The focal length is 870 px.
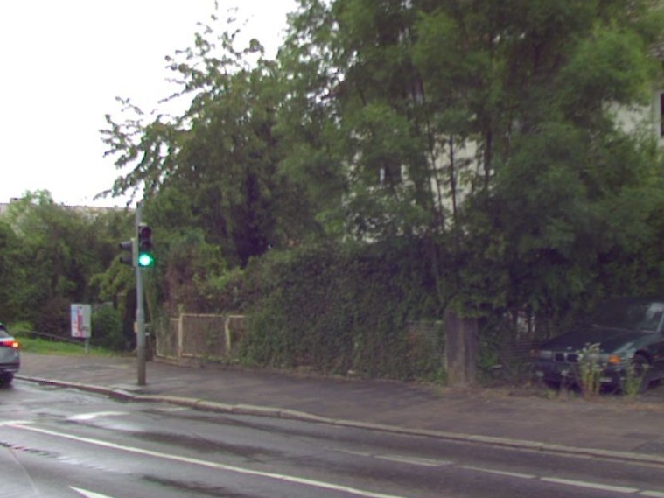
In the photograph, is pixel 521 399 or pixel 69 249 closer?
pixel 521 399

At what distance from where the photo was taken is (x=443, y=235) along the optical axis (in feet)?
49.7

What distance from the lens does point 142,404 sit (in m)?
15.4

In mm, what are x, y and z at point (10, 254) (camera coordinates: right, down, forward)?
(-15195, 269, 41168)

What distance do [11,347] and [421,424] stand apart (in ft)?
33.3

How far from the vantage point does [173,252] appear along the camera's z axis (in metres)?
23.0

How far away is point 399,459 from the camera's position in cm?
1522

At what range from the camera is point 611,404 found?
12.3 metres

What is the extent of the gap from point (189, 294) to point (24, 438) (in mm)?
11939

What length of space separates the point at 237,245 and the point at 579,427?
17468 millimetres

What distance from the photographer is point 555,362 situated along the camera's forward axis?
13392mm

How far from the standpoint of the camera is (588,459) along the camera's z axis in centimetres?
917

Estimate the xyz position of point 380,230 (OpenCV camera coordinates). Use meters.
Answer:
(0.79, -0.28, 14.21)

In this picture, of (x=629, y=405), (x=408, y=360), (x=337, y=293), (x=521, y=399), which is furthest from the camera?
(x=337, y=293)

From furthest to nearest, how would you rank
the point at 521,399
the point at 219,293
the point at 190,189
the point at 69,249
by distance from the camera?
the point at 69,249 → the point at 190,189 → the point at 219,293 → the point at 521,399

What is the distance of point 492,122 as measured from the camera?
44.7 ft

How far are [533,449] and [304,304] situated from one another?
27.4 feet

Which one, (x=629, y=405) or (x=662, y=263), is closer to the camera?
(x=629, y=405)

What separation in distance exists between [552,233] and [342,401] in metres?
4.08

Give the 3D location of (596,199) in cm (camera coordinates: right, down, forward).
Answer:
(429, -76, 1431)

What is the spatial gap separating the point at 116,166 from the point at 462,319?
16.9m

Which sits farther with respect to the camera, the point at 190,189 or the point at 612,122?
the point at 190,189

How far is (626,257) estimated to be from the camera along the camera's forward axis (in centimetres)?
1626
